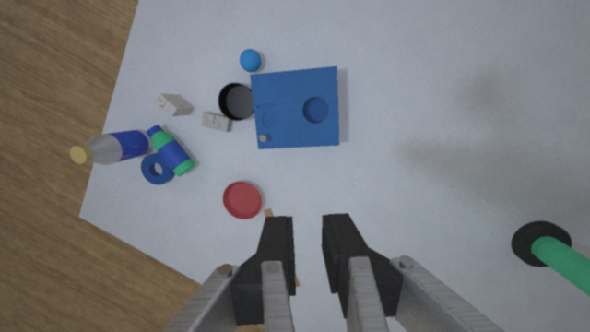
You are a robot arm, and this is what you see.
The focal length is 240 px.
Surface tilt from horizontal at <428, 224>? 0°.
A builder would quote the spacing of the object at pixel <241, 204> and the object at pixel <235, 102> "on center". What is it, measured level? 21 centimetres.
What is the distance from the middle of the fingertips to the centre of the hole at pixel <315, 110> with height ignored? 5 centimetres.
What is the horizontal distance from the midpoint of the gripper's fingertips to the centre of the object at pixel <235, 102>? 18 centimetres.
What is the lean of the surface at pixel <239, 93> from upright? 90°.
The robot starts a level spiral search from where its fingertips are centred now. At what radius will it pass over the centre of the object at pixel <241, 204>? 22 centimetres.
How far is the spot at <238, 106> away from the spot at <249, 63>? 9 centimetres.
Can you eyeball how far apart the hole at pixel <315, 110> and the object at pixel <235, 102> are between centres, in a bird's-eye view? 15 centimetres.
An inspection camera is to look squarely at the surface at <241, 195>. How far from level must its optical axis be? 90°.
